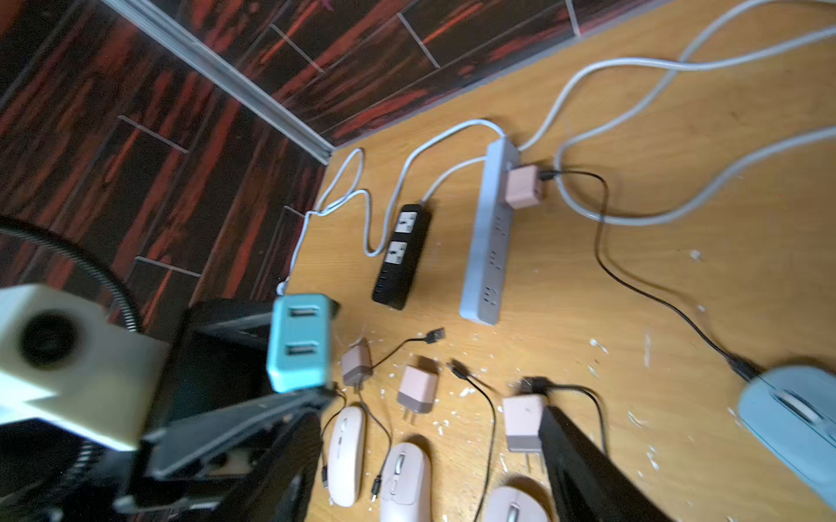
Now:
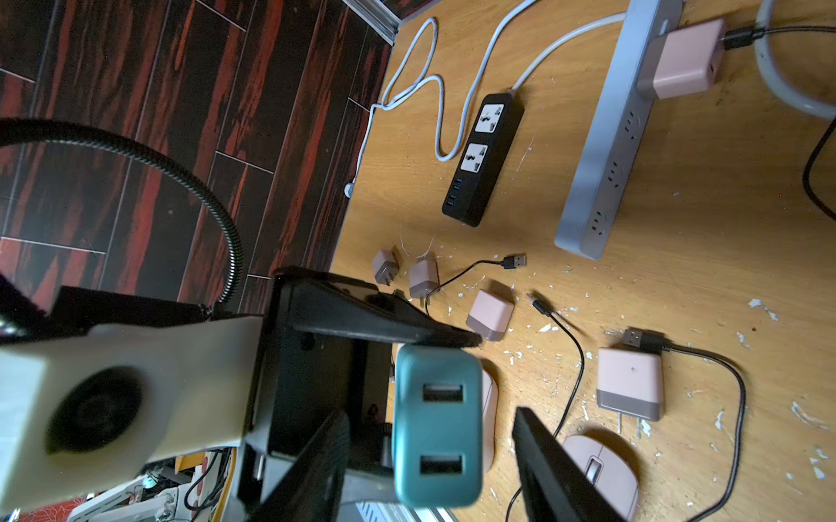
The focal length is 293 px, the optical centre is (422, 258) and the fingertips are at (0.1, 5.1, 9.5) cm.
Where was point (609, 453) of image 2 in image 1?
[524, 496]
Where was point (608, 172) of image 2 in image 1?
[489, 258]
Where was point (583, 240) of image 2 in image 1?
[479, 310]
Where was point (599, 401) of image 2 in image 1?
[509, 447]
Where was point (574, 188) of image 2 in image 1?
[468, 271]
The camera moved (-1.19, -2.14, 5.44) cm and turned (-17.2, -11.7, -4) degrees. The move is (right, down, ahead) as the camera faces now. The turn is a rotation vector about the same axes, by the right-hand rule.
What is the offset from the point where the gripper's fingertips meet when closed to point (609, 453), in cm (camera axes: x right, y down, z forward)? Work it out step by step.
Match in image 1: (524, 496)
Lens distortion: small
With the camera's turn undone = (524, 496) rotated by (17.2, 11.7, 4) degrees = (559, 395)
Shift in y = 395 - 453 = -58 px
Pixels from centre = 395 - 258 = 137 px
Depth = (focal length * move down - pixels from centre * move ahead) / shift = (293 * (-2.14) - 137 * 5.44) / (-58) = (-627.02 - 745.28) / (-58) = -1372.3 / (-58) = 23.7 cm
Right of the camera ~ 15.1 cm
Down from the camera ~ 14.8 cm
Offset = (right, down, depth) - fingertips = (15.1, 14.8, 23.7) - (0.1, 5.1, 9.5) = (15.0, 9.7, 14.2) cm
Is that point where the fingertips would close? no
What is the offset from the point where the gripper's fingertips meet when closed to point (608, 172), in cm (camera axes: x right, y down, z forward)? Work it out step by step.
Match in image 1: (489, 258)
Lens distortion: small
With the camera's turn undone = (489, 258) rotated by (17.2, 11.7, 4) degrees = (564, 171)
Shift in x = 564 - 608 = -44 px
Pixels from centre = 564 - 422 = 142 px
Depth = (focal length * move right - pixels from centre * move ahead) / shift = (293 * (-1.19) - 142 * 5.44) / (-44) = (-348.67 - 772.48) / (-44) = -1121.15 / (-44) = 25.5 cm
Right of the camera ~ 16.2 cm
Down from the camera ~ -7.0 cm
Offset = (right, down, depth) - fingertips = (16.2, -7.0, 25.5) - (0.1, 5.1, 9.5) = (16.1, -12.1, 16.0) cm
Is that point where the fingertips would close? no
